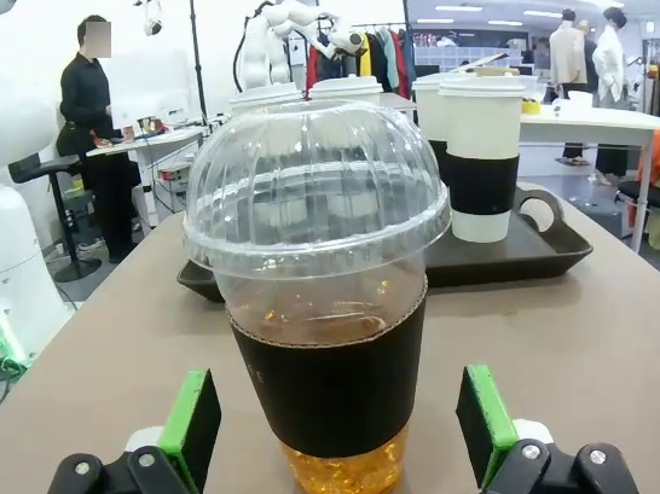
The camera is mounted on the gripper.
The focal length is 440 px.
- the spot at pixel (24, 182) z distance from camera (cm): 244.5
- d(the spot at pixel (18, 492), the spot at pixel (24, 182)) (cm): 299.6
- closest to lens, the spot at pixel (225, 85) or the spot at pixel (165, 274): spot at pixel (165, 274)
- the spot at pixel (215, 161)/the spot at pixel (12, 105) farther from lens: spot at pixel (12, 105)
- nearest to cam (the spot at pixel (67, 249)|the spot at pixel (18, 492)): spot at pixel (18, 492)
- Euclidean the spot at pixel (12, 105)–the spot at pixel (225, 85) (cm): 211.3
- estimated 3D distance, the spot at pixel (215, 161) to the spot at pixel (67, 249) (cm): 346.9
